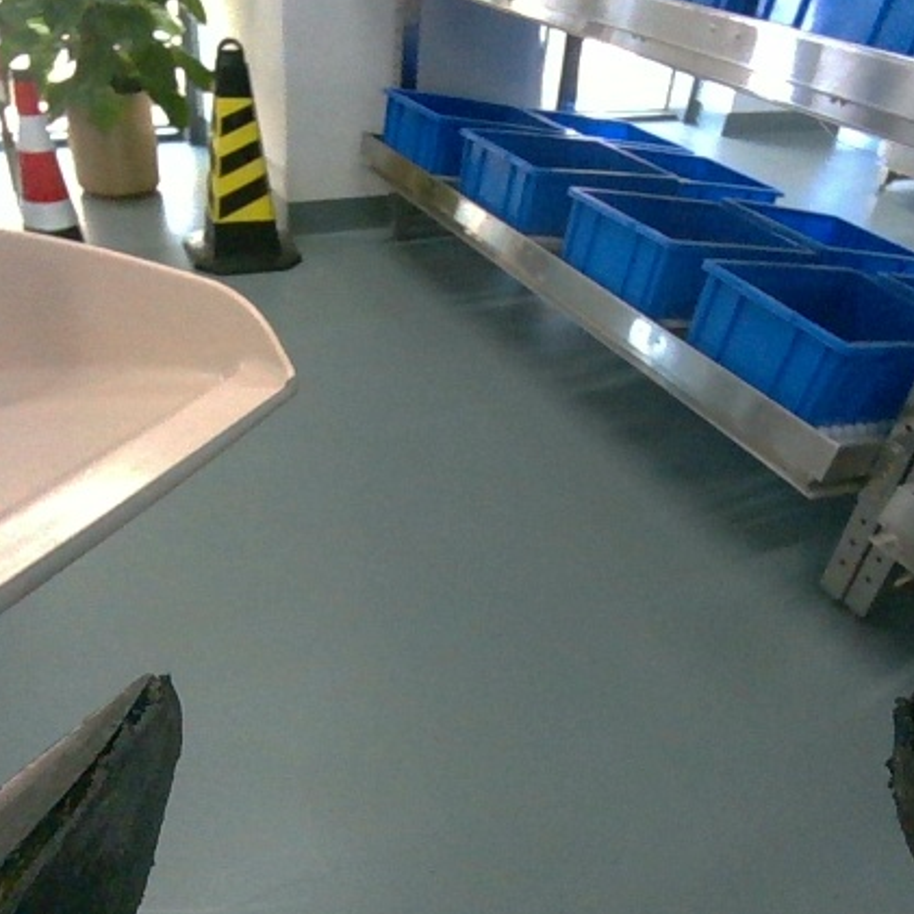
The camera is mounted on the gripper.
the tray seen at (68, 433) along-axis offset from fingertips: 17.3 cm
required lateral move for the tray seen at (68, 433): left
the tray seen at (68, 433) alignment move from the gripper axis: left: 13.2 cm; down: 4.5 cm
